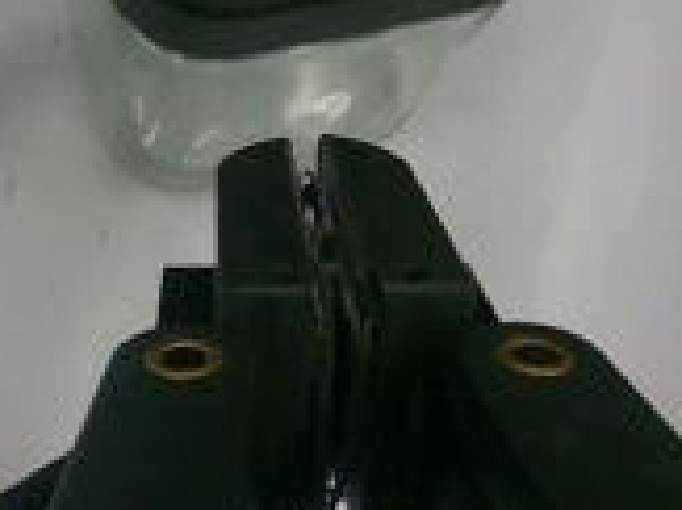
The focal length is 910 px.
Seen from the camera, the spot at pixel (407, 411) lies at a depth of 82 mm.
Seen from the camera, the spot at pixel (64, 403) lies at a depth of 181 mm.
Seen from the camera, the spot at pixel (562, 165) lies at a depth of 225 mm.
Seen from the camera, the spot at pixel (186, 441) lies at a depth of 66 mm.
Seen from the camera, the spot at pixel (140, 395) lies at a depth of 71 mm.
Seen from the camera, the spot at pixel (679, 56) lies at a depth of 242 mm.
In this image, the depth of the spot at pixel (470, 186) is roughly 218 mm.
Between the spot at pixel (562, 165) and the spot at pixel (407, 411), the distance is 154 mm.
